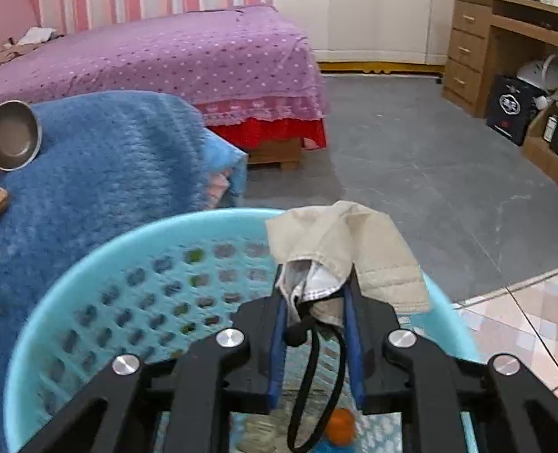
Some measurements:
Input: Give me the range from the camera to pixel [500, 60].
Output: 1.429 metres.
Input: How far is pixel [298, 24] located from pixel [353, 339]?
Output: Somewhere around 2.449 metres.
Input: Less than 0.46 metres between the lens and pixel [262, 261]? (yes/no)
Output: Yes.
